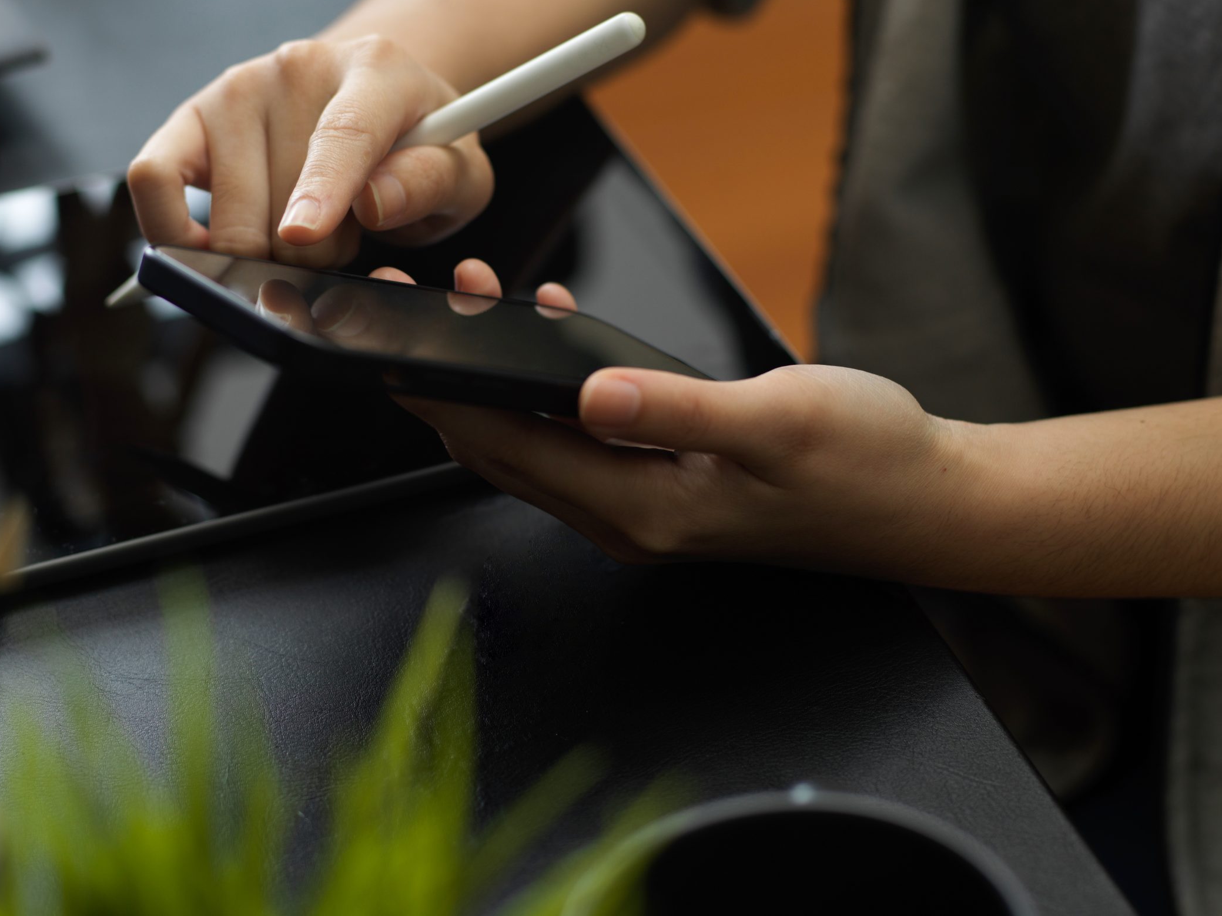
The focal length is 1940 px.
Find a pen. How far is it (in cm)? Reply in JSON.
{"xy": [501, 97], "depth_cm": 52.4}
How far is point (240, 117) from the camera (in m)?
0.547
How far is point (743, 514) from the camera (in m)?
0.464
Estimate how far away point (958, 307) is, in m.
0.699
